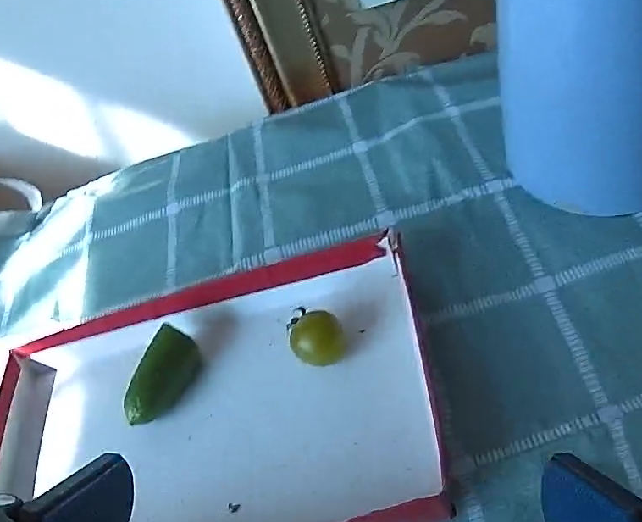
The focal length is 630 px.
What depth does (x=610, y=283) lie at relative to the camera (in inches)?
15.04

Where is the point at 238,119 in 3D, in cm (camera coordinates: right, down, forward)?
(-10.5, -18.0, 79.2)

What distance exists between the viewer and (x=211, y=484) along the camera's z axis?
36.6 cm

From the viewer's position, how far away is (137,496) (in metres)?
0.374

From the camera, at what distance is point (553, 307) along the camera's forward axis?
1.263ft

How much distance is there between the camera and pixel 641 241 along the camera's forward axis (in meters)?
0.396

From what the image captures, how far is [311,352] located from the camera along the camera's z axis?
0.387 m

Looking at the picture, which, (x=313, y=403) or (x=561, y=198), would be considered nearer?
(x=313, y=403)

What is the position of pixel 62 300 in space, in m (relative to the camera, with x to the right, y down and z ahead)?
(-0.231, 0.032, 0.533)

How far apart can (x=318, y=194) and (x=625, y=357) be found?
281 mm

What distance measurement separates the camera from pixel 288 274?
436 millimetres

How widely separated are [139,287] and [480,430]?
12.00 inches

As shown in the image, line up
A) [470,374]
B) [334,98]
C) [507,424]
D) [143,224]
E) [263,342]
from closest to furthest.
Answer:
[507,424] → [470,374] → [263,342] → [143,224] → [334,98]

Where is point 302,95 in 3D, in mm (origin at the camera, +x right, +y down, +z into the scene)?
(-21, -183, 684)

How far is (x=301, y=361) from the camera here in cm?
39.5

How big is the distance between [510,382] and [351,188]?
22.4 centimetres

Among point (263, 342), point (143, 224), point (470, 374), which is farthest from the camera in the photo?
point (143, 224)

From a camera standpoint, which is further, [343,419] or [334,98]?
[334,98]

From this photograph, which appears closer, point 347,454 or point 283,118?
point 347,454

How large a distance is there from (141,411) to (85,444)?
0.203ft

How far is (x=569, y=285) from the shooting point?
39.2cm

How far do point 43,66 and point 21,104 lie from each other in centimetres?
6.3

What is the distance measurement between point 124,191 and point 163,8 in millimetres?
231
